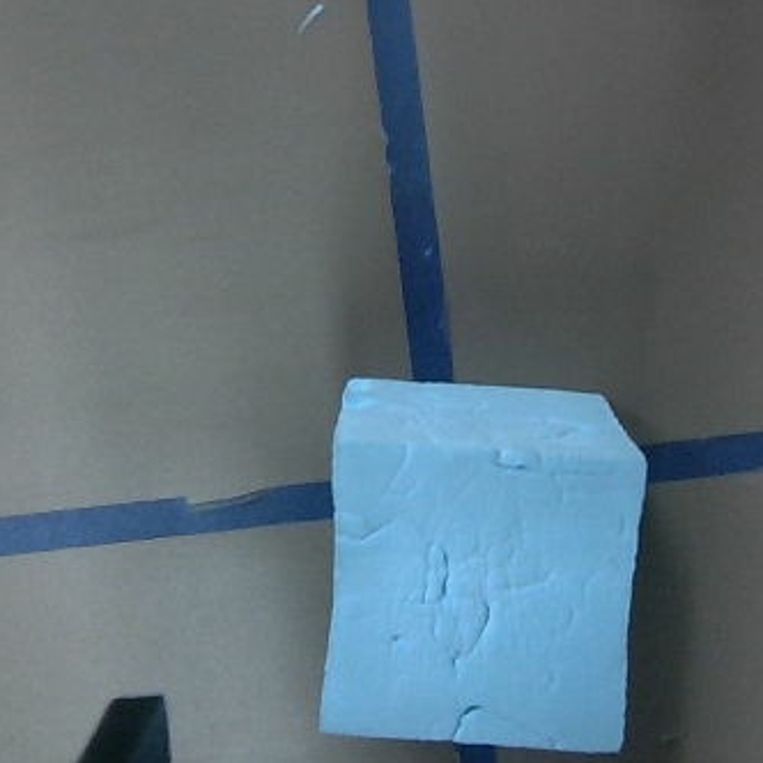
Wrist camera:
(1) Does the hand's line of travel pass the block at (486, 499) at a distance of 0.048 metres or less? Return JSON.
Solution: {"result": true}
